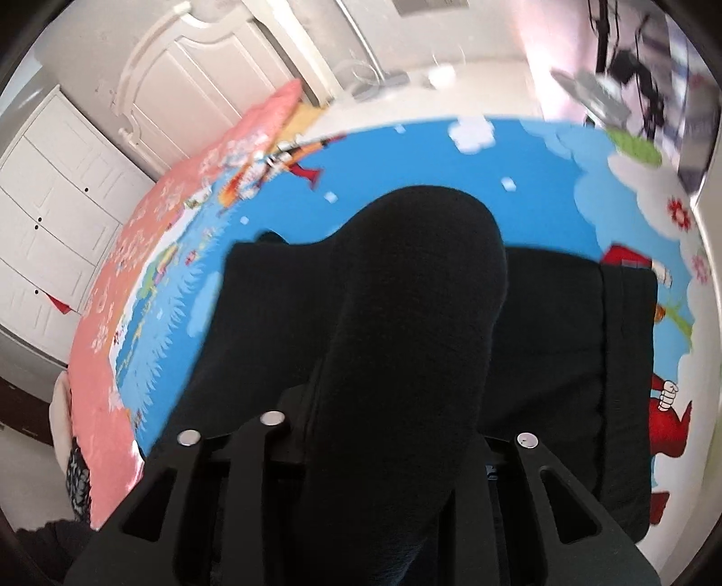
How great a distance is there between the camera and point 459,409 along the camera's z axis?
6.0cm

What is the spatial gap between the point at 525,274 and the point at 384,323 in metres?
0.135

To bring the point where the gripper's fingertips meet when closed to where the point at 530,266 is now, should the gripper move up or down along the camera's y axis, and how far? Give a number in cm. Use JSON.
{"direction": "up", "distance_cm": 5.9}

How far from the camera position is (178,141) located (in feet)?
3.401

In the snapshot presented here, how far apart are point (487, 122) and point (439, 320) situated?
34.4 cm

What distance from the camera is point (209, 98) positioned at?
0.744 m

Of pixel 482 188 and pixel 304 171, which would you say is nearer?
pixel 482 188

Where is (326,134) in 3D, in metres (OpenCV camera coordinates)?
(-0.079, -0.354, 0.516)

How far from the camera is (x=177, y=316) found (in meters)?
0.390

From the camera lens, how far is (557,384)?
12.4 cm

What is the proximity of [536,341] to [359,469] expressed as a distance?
0.428ft

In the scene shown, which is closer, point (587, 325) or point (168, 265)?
point (587, 325)

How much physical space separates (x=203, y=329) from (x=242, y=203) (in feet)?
0.793

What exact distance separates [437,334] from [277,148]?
701mm

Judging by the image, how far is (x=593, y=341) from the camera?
0.124 m

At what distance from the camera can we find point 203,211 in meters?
0.580

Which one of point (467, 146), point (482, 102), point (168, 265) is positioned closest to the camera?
point (467, 146)

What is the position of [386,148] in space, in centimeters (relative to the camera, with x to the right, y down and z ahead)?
(3.0, -20.3, 33.2)

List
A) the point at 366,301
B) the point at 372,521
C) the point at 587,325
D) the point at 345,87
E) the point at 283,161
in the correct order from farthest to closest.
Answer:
the point at 345,87, the point at 283,161, the point at 587,325, the point at 366,301, the point at 372,521

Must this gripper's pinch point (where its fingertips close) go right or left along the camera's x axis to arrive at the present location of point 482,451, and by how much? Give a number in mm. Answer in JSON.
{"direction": "right", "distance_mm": 31}

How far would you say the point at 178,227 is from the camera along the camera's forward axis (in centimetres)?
63.5

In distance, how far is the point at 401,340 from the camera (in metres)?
0.065

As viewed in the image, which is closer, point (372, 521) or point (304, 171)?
point (372, 521)

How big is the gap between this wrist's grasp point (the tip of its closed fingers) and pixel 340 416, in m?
0.068

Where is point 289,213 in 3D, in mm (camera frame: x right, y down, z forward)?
(-99, -117, 354)

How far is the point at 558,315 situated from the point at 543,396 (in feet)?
0.159

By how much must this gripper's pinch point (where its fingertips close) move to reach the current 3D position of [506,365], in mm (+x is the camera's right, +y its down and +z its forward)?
(80, 1, 12)
